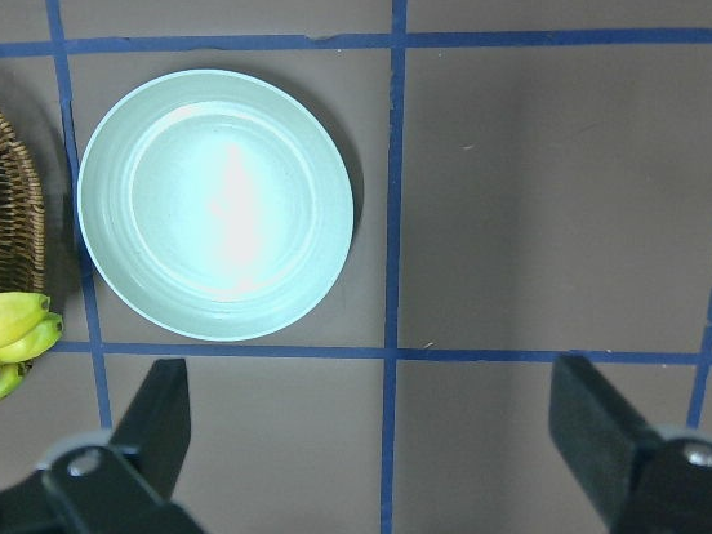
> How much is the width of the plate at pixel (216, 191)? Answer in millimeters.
~196 millimetres
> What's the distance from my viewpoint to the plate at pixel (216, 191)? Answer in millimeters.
~442 millimetres
